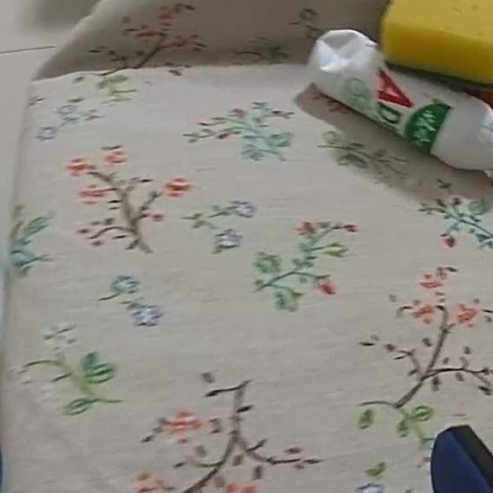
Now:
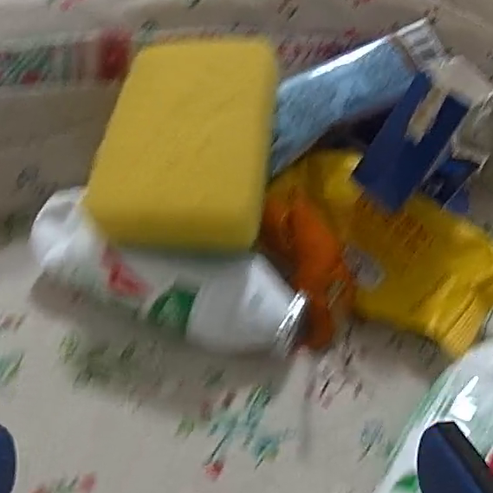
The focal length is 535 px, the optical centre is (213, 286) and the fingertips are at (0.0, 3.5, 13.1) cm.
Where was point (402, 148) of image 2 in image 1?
out of view
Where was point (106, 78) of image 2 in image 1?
out of view
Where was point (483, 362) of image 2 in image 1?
out of view
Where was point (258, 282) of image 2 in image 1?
[491, 117]
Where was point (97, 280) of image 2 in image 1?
[369, 89]
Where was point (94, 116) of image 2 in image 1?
out of view
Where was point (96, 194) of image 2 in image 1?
[397, 16]
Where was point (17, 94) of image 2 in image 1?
out of view
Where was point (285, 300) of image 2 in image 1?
out of view
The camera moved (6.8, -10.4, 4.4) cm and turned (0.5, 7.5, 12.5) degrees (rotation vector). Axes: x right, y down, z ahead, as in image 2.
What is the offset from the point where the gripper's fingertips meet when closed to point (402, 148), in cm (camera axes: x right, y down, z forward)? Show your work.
Same point in image 1: out of view, so can't triangulate
Depth by eye ≈ 18.5 cm
Right of the camera ≈ 7.0 cm
Down from the camera ≈ -5.1 cm
From the fingertips = (right, down, depth) − fingertips = (7.0, -5.1, 18.5) − (0.0, 3.5, 13.1) = (7.0, -8.6, 5.4) cm
Between the fingers? no
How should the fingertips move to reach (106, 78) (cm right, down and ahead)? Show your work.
Same point in image 1: out of view, so can't triangulate
Depth by eye ≈ 22.2 cm
Right of the camera ≈ -4.8 cm
Down from the camera ≈ -9.3 cm
From the fingertips = (right, down, depth) − fingertips = (-4.8, -9.3, 22.2) − (0.0, 3.5, 13.1) = (-4.8, -12.8, 9.1) cm
Between the fingers? no
